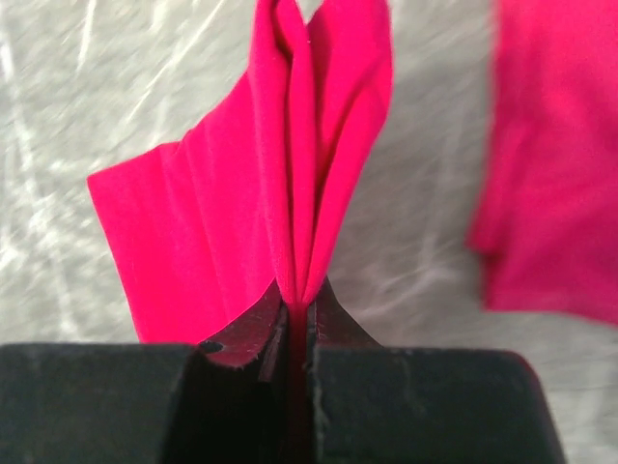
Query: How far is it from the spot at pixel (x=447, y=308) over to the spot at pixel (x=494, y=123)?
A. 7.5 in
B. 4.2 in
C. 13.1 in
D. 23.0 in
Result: B. 4.2 in
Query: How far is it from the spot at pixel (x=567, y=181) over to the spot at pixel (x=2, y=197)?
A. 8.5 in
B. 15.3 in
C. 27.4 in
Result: B. 15.3 in
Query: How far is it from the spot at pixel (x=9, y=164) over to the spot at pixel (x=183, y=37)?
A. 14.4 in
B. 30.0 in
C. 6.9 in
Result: C. 6.9 in
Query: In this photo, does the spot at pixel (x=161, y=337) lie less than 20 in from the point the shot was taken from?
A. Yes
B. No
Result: A. Yes
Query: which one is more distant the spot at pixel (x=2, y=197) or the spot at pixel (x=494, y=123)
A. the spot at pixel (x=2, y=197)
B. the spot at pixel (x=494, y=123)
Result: A. the spot at pixel (x=2, y=197)
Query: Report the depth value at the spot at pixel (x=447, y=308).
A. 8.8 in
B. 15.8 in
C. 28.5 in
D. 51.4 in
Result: A. 8.8 in
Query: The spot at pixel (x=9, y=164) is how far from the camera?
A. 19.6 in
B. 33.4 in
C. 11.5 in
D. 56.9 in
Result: C. 11.5 in
